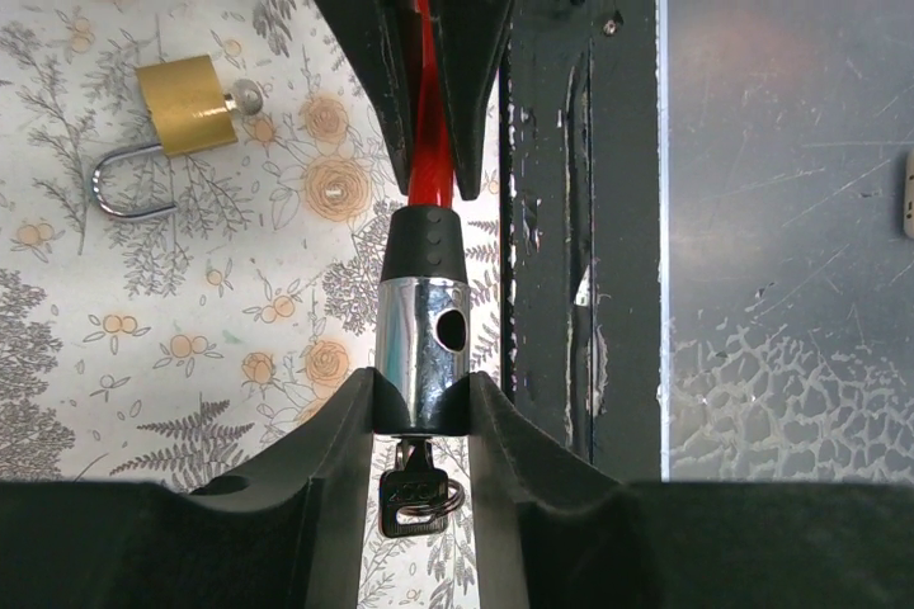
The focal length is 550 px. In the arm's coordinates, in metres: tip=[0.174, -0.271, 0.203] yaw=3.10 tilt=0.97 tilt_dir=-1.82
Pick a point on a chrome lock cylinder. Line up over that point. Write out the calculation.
Chrome lock cylinder: at (423, 343)
Going straight down, the gripper lands at: (422, 378)
Gap right in the image ≈ -0.004 m
Gap up in the image ≈ 0.010 m
Image right, in the arm's axes = (cos(yaw), sin(yaw)) = (cos(3.10), sin(3.10)) = (-0.999, 0.042)
Image up, in the arm's axes = (-sin(yaw), cos(yaw)) = (-0.042, -0.999)
Move = gap right · image right + gap up · image up = -0.004 · (-0.999, 0.042) + 0.010 · (-0.042, -0.999) = (0.004, -0.010) m
Goal = tip + move = (0.174, -0.271) + (0.004, -0.010) = (0.178, -0.281) m
Length of the move = √(0.004² + (-0.010)²) = 0.011 m
Already lined up (within 0.02 m)? 0.011 < 0.02, so yes
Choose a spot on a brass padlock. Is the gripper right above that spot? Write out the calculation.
Brass padlock: at (188, 108)
Going straight down, the gripper lands at: (422, 378)
Gap right in the image ≈ -0.083 m
Gap up in the image ≈ 0.135 m
Image right, in the arm's axes = (cos(yaw), sin(yaw)) = (cos(3.10), sin(3.10)) = (-0.999, 0.042)
Image up, in the arm's axes = (-sin(yaw), cos(yaw)) = (-0.042, -0.999)
Move = gap right · image right + gap up · image up = -0.083 · (-0.999, 0.042) + 0.135 · (-0.042, -0.999) = (0.077, -0.138) m
Goal = tip + move = (0.174, -0.271) + (0.077, -0.138) = (0.251, -0.409) m
Length of the move = √(0.077² + (-0.138)²) = 0.158 m
Lined up (within 0.02 m)? 0.158 ≥ 0.02, so no
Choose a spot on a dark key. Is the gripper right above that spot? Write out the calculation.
Dark key: at (413, 489)
Going straight down, the gripper lands at: (422, 378)
Gap right in the image ≈ -0.006 m
Gap up in the image ≈ -0.026 m
Image right, in the arm's axes = (cos(yaw), sin(yaw)) = (cos(3.10), sin(3.10)) = (-0.999, 0.042)
Image up, in the arm's axes = (-sin(yaw), cos(yaw)) = (-0.042, -0.999)
Move = gap right · image right + gap up · image up = -0.006 · (-0.999, 0.042) + (-0.026) · (-0.042, -0.999) = (0.007, 0.026) m
Goal = tip + move = (0.174, -0.271) + (0.007, 0.026) = (0.181, -0.245) m
Length of the move = √(0.007² + 0.026²) = 0.027 m
Lined up (within 0.02 m)? 0.027 ≥ 0.02, so no
